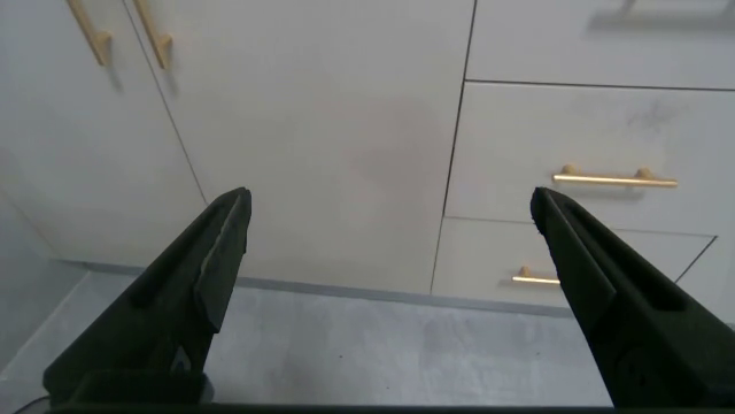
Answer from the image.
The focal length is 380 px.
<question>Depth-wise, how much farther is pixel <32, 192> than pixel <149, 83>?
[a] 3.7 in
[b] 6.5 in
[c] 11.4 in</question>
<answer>b</answer>
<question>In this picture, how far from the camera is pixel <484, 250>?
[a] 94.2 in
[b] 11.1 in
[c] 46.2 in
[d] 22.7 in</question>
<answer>d</answer>
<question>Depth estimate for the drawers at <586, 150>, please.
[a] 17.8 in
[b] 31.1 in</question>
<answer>a</answer>
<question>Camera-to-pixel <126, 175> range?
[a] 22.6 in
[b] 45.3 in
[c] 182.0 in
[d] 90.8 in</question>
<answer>a</answer>
